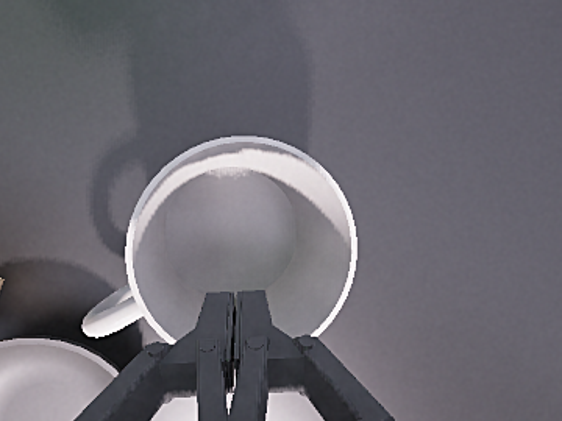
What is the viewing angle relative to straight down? 12 degrees
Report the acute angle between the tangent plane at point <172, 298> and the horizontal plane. 84 degrees
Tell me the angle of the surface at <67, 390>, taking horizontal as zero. 0 degrees
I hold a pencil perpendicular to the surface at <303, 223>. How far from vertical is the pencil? 82 degrees
